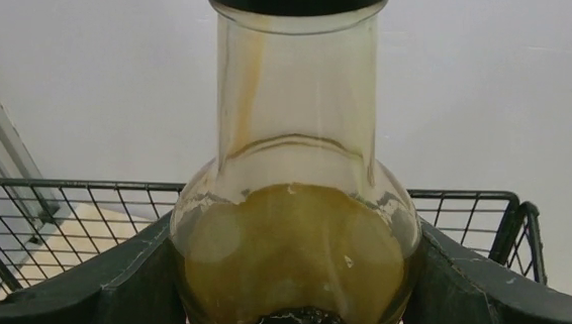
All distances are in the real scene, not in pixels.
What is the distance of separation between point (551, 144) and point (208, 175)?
0.270 m

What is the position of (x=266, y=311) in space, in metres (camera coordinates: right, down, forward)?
(-0.004, 0.031, 0.092)

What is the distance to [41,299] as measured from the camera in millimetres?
73

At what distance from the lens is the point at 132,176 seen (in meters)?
0.460

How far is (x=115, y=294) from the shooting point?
8.0 centimetres

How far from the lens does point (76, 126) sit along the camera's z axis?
1.431ft

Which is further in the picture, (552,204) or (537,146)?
(552,204)

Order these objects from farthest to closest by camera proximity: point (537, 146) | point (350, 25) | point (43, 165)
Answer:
point (43, 165)
point (537, 146)
point (350, 25)

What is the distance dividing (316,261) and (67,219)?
48.9 cm

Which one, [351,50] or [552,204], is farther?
[552,204]

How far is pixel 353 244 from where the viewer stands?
0.303 feet

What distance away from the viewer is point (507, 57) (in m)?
0.261

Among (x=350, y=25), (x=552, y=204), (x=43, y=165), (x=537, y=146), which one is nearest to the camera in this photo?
(x=350, y=25)

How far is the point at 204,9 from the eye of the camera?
1.007 feet

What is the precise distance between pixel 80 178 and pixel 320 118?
0.475 meters

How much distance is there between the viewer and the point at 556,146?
287mm

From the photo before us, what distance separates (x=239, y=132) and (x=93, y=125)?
0.385 meters

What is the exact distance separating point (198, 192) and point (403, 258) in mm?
51

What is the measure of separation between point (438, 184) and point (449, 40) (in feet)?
0.387

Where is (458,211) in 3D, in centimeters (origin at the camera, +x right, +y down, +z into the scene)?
(13.8, 4.0, 34.6)

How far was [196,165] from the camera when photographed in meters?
0.416

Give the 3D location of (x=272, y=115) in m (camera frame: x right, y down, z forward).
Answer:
(-0.003, -0.009, 0.083)

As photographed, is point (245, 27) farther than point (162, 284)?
No
